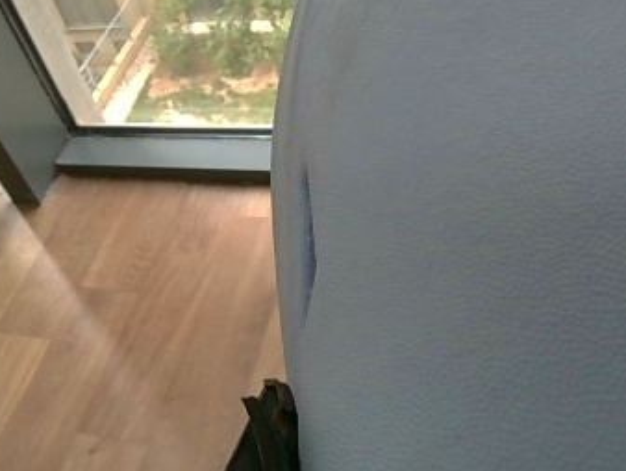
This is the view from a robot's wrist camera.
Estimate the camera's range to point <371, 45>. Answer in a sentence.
Point <371, 45> sits about 86 mm away.
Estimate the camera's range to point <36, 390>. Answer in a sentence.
Point <36, 390> sits about 964 mm away.
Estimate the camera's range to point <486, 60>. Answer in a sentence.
Point <486, 60> sits about 75 mm away.
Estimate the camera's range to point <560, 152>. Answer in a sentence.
Point <560, 152> sits about 67 mm away.
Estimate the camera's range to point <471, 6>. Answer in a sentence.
Point <471, 6> sits about 80 mm away.
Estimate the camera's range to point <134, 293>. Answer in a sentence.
Point <134, 293> sits about 1050 mm away.
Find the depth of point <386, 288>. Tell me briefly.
Roughly 71 mm from the viewpoint.
